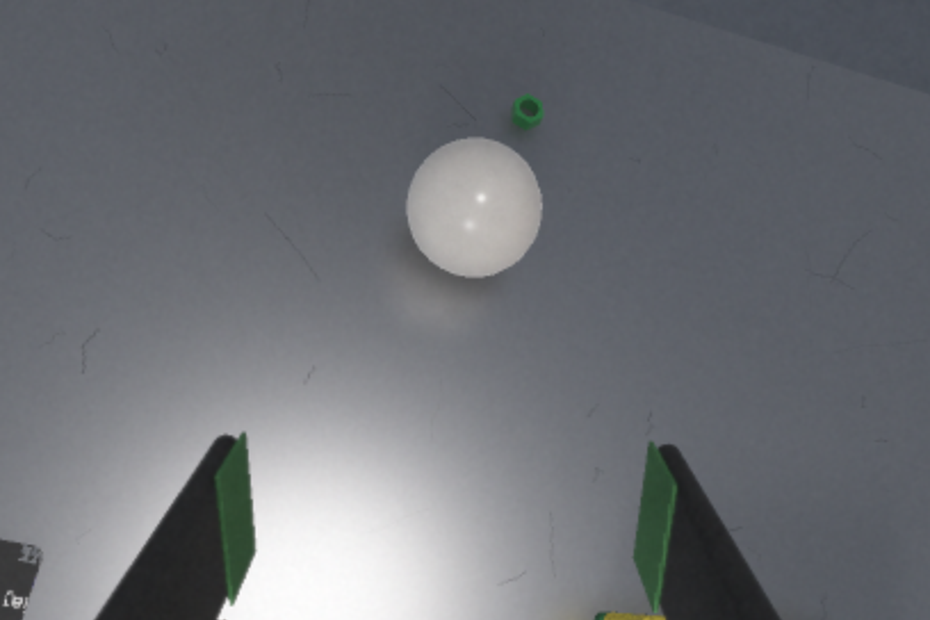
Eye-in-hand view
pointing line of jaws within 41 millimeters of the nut No
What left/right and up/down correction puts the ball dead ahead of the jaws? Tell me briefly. 7 millimeters to the right and 33 millimeters up, then it's aligned.
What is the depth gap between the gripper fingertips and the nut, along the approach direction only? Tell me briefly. Approximately 164 millimeters.
